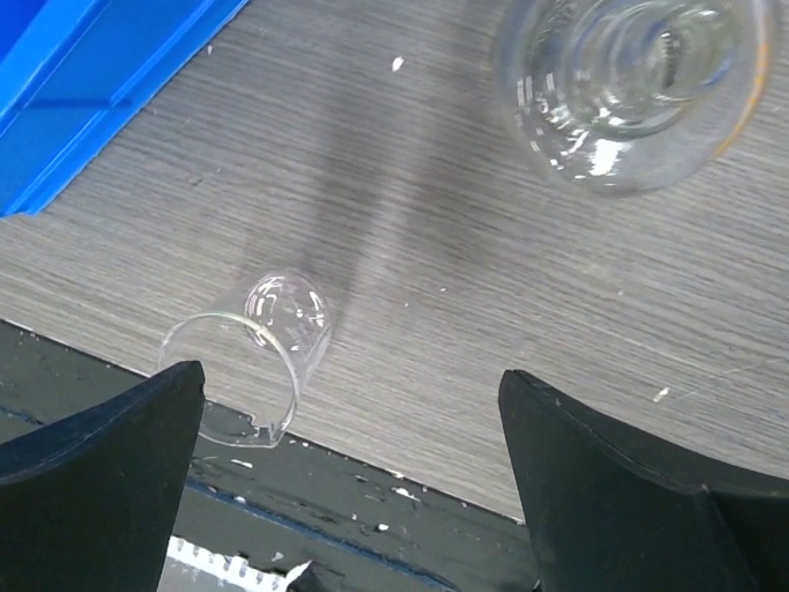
Q: For the glassware at (258, 342) to end up at the blue bin at (37, 76), does it shift right or left?
Options: right | left
A: left
Q: If the glassware at (258, 342) were pushed to the blue bin at (37, 76), would it move closer to the viewer or farther from the viewer?
Options: closer | farther
A: closer
Q: Down or up: in the picture, where is the blue bin at (37, 76) compared with the glassware at (258, 342)?
Options: down | up
A: up
